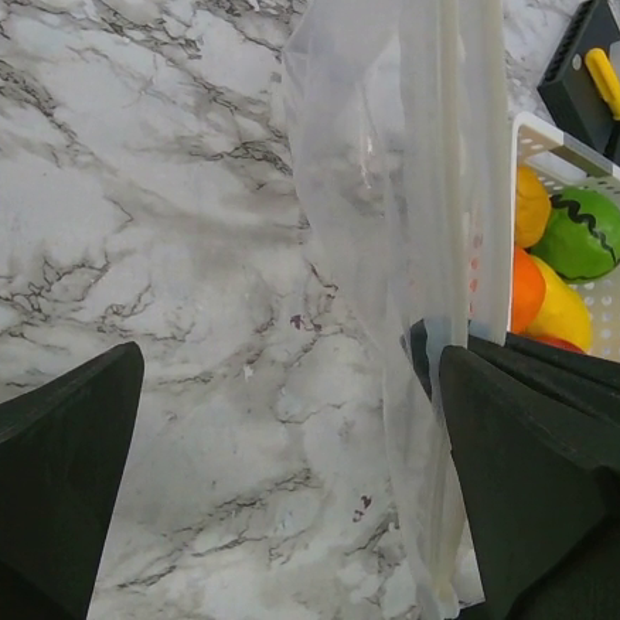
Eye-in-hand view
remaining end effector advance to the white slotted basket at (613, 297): 23.0 cm.
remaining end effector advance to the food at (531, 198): 23.0 cm.
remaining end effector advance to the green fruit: 23.3 cm.
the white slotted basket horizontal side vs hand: Right.
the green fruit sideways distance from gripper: Right 22.5 cm.
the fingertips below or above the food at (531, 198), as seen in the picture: Below.
